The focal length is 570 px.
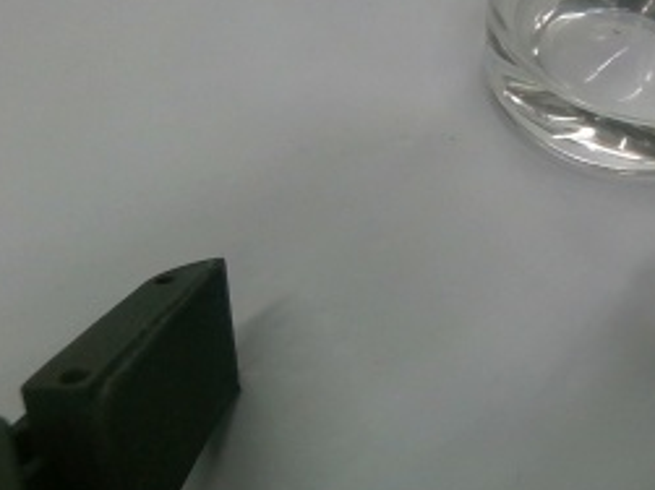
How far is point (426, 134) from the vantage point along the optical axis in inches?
4.86

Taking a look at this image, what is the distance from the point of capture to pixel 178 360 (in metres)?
0.075

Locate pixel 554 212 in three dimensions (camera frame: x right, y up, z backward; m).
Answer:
(0.046, 0.007, -0.110)

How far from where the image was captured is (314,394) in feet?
0.324

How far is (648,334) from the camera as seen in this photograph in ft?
0.315

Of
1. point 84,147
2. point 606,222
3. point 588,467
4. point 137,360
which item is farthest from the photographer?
point 84,147

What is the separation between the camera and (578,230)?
0.108 m

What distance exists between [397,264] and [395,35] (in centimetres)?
6.4

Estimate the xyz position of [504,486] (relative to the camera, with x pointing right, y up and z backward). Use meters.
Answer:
(0.029, -0.039, -0.087)

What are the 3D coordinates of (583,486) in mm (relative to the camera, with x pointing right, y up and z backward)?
(41, -39, -85)

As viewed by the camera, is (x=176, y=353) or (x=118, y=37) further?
(x=118, y=37)

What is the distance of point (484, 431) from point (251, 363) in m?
0.042

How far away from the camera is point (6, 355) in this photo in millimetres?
109

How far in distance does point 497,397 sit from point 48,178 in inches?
4.04

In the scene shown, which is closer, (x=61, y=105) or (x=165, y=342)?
(x=165, y=342)

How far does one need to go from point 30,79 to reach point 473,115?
10.5cm

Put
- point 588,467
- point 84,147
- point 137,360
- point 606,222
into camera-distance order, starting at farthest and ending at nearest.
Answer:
point 84,147
point 606,222
point 588,467
point 137,360

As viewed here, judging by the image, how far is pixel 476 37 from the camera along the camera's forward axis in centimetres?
13.7

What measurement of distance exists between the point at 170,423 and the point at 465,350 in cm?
5.1

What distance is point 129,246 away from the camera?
0.387 ft

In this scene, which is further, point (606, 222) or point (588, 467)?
point (606, 222)

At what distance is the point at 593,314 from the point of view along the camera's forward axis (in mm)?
99

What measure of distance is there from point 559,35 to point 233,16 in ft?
0.267
